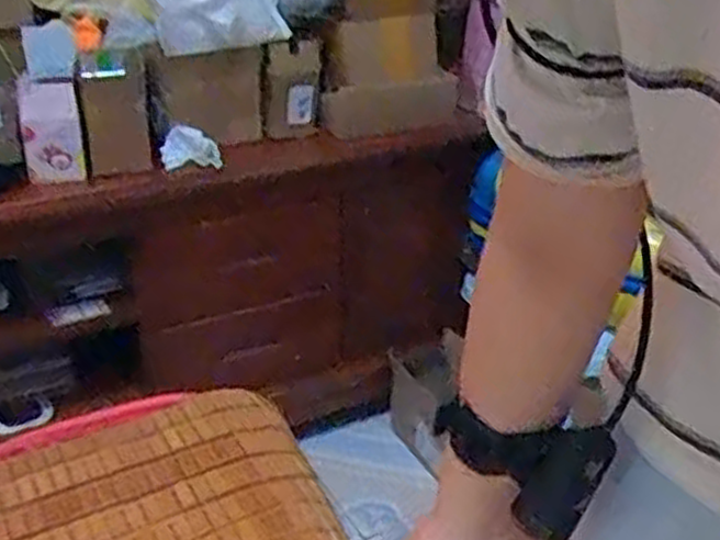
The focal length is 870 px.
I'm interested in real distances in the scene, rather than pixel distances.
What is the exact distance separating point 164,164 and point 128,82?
123 millimetres

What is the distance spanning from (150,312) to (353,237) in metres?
0.353

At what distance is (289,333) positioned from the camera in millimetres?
1447

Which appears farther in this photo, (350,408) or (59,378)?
(350,408)

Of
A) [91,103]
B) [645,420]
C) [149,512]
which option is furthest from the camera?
[91,103]

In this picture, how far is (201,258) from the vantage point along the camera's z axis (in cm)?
132.2

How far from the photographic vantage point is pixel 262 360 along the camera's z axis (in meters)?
1.441

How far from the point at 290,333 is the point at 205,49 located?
493mm

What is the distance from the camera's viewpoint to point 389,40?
1347 mm

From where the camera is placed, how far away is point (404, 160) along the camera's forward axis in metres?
1.440

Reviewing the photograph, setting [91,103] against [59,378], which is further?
[59,378]

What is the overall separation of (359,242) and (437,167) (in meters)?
0.191

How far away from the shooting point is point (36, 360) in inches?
51.54

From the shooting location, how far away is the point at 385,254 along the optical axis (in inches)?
59.26

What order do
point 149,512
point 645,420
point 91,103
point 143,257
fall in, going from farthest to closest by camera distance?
point 143,257 → point 91,103 → point 149,512 → point 645,420

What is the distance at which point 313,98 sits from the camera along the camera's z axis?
132.0 cm

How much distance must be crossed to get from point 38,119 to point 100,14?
7.44 inches

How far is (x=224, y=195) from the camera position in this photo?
1.286 m

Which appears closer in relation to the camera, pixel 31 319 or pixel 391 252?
pixel 31 319

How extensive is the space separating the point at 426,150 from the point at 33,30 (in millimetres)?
636

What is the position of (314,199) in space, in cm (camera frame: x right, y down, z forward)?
(-7.2, -11.3, 137.7)

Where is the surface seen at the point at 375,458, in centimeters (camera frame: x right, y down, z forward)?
(2.8, 33.5, 154.8)

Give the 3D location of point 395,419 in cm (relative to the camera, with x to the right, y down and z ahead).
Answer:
(6.5, 27.3, 158.4)
